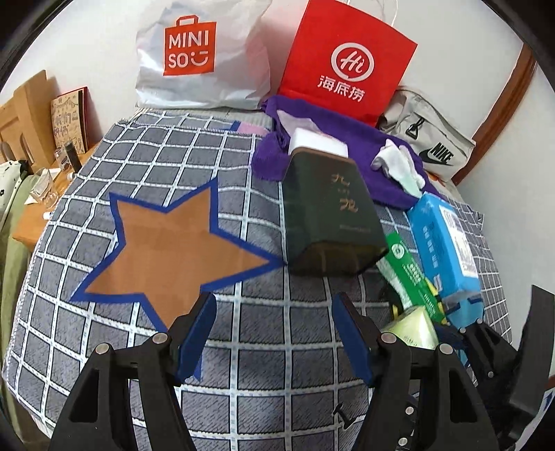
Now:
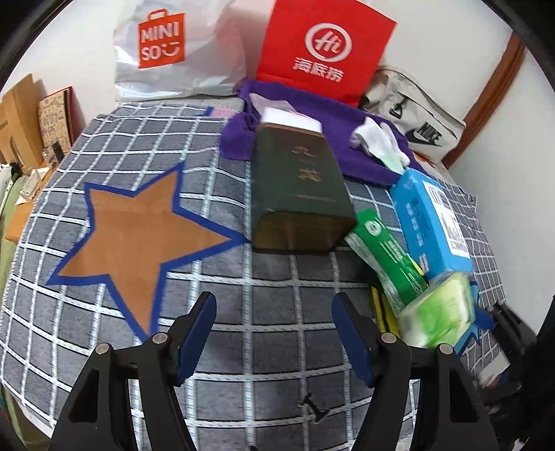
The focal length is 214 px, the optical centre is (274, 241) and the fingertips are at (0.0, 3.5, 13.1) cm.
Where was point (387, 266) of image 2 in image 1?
[407, 287]
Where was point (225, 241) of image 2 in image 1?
[264, 264]
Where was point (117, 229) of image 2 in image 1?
[149, 246]
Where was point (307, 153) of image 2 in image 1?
[343, 181]
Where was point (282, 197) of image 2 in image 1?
[326, 227]
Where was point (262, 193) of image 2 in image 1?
[306, 220]
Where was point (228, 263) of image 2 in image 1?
[267, 285]
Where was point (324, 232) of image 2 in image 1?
[354, 256]
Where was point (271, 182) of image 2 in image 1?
[314, 210]
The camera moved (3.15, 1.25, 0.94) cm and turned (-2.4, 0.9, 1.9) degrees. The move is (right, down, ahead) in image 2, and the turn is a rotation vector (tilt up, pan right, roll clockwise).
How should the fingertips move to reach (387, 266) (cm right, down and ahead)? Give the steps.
Same point in image 1: (407, 287)
Lens distortion: too large to triangulate
Depth ≈ 18.5 cm
Right of the camera ≈ 10.9 cm
Down from the camera ≈ 2.4 cm
From the fingertips = (right, down, depth) - fingertips = (10.9, 2.4, 18.5) - (0.0, 3.5, 13.1) = (10.9, -1.1, 5.4) cm
Between the fingers? no
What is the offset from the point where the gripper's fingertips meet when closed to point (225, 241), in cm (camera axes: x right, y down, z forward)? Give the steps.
Same point in image 1: (264, 264)
Lens distortion: small
Corrected for the turn = (264, 264) rotated by (2.4, -0.9, -1.9) degrees = (261, 255)
Shift in x = 261 - 225 = 36 px
Pixels from centre = 261 - 274 = -13 px
Depth = (focal length * move right - pixels from centre * move ahead) / shift = (214 * 3.15 - (-13) * 0.94) / 36 = (674.1 - (-12.22)) / 36 = 686.32 / 36 = 19.1 cm
Right of the camera = (x - centre x) * depth / focal length = (225 - 274) * 19.1 / 214 = -4.4 cm
Down from the camera = (y - centre y) * depth / focal length = (241 - 241) * 19.1 / 214 = 0.0 cm
From the fingertips = (right, down, depth) - fingertips = (-4.4, 0.0, 19.1) - (0.0, 3.5, 13.1) = (-4.4, -3.5, 6.0) cm
Between the fingers? no
